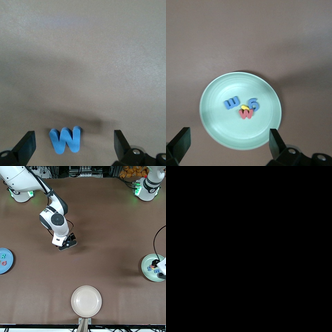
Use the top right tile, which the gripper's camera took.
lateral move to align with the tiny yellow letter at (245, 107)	right by 2.6 centimetres
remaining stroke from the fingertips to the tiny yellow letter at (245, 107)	17.1 centimetres
